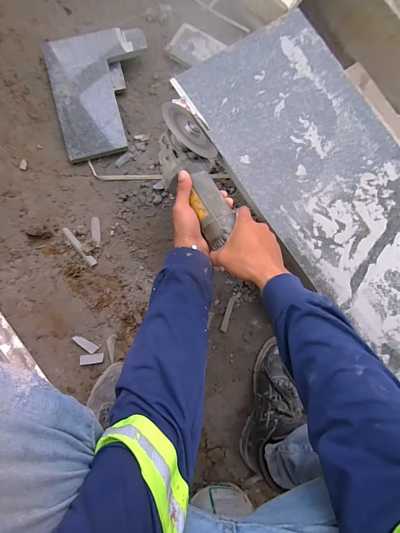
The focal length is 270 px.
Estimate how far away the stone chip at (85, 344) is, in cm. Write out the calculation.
Endpoints: (72, 337), (97, 352)
Real size: about 6.4 cm
Size in the image = sqrt((97 - 72)^2 + (352 - 337)^2) = 29 px
Depth = focal length * real size / size in the image = 270 * 6.4 / 29 = 59.6 cm
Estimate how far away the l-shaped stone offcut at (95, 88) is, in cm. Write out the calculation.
Endpoints: (95, 32), (95, 159)
Real size: about 30.4 cm
Size in the image = 159 - 32 = 127 px
Depth = focal length * real size / size in the image = 270 * 30.4 / 127 = 64.6 cm
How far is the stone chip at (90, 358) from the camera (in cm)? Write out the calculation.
Endpoints: (79, 361), (104, 357)
Real size: about 5.5 cm
Size in the image = sqrt((104 - 79)^2 + (361 - 357)^2) = 25 px
Depth = focal length * real size / size in the image = 270 * 5.5 / 25 = 59.4 cm
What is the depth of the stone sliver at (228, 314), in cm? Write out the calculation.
Endpoints: (233, 296), (222, 332)
Real size: about 8.8 cm
Size in the image = sqrt((233 - 222)^2 + (332 - 296)^2) = 38 px
Depth = focal length * real size / size in the image = 270 * 8.8 / 38 = 62.5 cm
